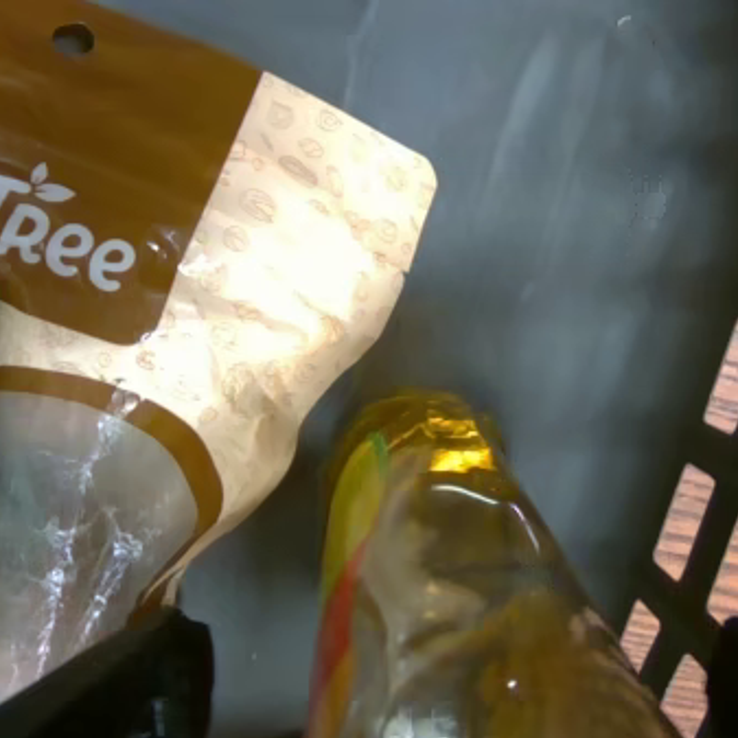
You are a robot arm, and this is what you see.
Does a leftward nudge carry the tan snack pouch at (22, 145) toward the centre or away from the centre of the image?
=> away from the centre
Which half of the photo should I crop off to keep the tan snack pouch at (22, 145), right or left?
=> right
